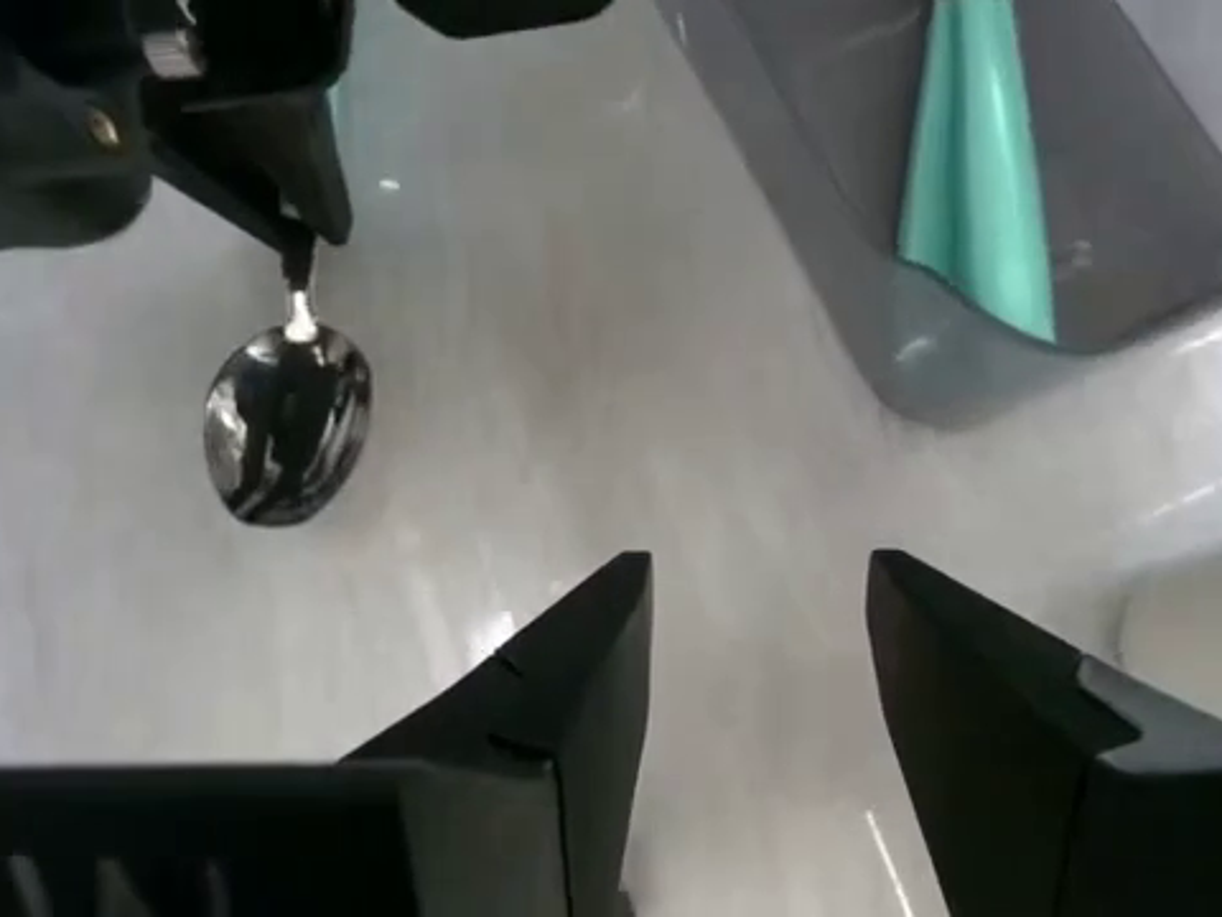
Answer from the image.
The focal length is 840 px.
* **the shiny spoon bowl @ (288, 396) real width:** 4.9 centimetres
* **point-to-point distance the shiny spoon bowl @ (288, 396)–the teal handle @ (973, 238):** 17.7 centimetres
